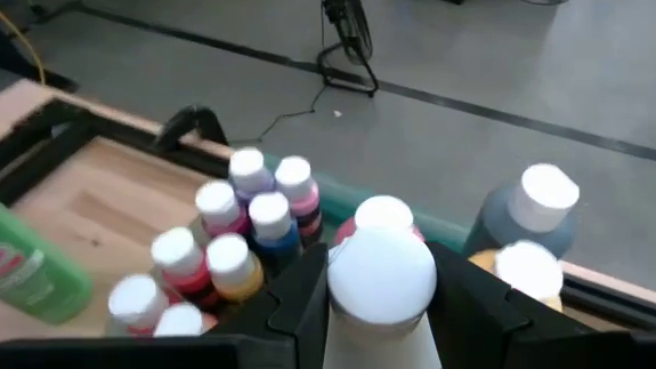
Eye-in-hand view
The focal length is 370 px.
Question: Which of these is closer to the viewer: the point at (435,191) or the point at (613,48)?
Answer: the point at (435,191)

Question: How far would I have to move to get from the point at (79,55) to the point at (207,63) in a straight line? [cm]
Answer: 77 cm

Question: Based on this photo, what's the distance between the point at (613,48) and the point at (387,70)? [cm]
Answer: 129 cm

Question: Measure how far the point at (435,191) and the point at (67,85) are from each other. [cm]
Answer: 193 cm

